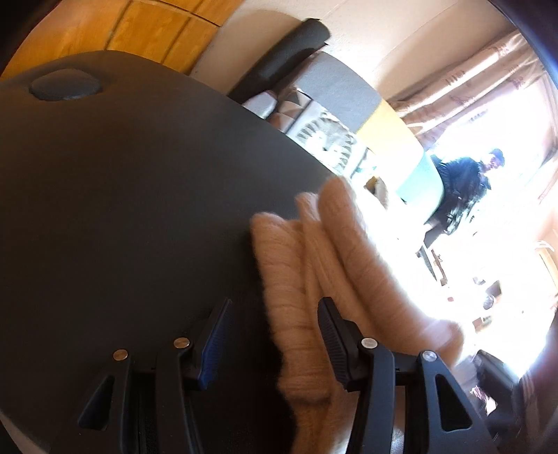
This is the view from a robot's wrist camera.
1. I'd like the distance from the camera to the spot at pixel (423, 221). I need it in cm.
114.6 cm
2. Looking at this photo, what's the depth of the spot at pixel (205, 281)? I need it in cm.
14.3 cm
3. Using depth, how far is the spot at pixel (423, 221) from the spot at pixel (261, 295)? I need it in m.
1.390 m
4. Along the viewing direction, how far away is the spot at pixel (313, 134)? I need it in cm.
75.9 cm
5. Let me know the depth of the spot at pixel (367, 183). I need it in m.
0.962 m
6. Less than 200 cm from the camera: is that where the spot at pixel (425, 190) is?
yes
